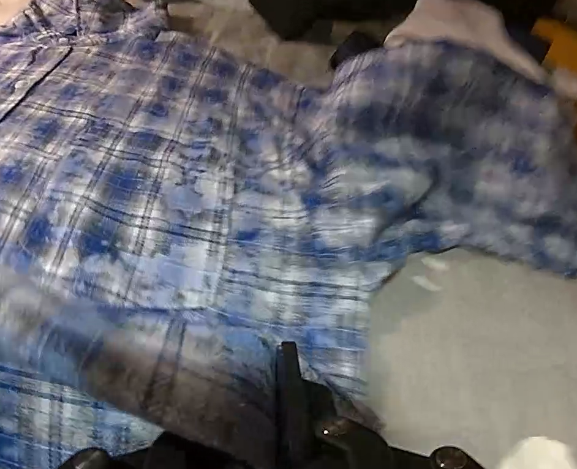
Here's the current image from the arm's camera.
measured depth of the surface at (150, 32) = 35.7 cm.
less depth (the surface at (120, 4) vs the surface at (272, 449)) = The surface at (272, 449).
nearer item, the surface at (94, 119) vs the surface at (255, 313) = The surface at (255, 313).
